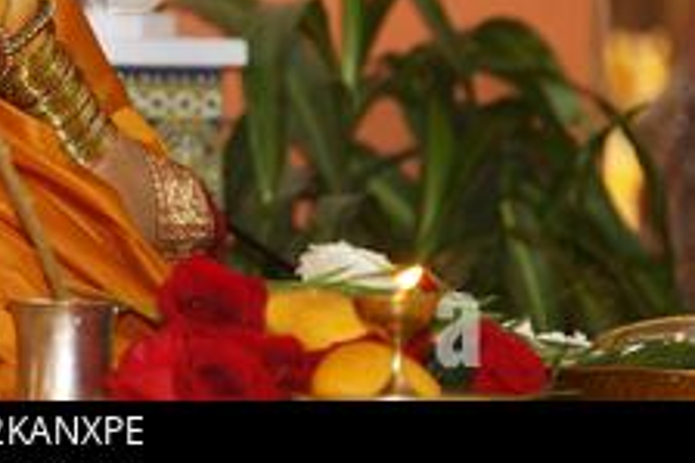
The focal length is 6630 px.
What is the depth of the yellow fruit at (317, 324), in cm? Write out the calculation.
Endpoints: (266, 323), (366, 324)
Actual size ~ 8.6 cm
Size in the image = sqrt((366 - 266)**2 + (324 - 323)**2) = 100 px
Distance from the camera = focal length * actual size / size in the image = 6630 * 8.6 / 100 = 570.2 cm
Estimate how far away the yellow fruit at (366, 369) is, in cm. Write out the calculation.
Endpoints: (308, 389), (440, 387)
Actual size ~ 10.7 cm
Size in the image = sqrt((440 - 308)**2 + (389 - 387)**2) = 132 px
Distance from the camera = focal length * actual size / size in the image = 6630 * 10.7 / 132 = 537.4 cm
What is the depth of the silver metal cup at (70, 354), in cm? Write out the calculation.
Endpoints: (15, 346), (112, 346)
Actual size ~ 7.9 cm
Size in the image = 112 - 15 = 97 px
Distance from the camera = focal length * actual size / size in the image = 6630 * 7.9 / 97 = 540.0 cm
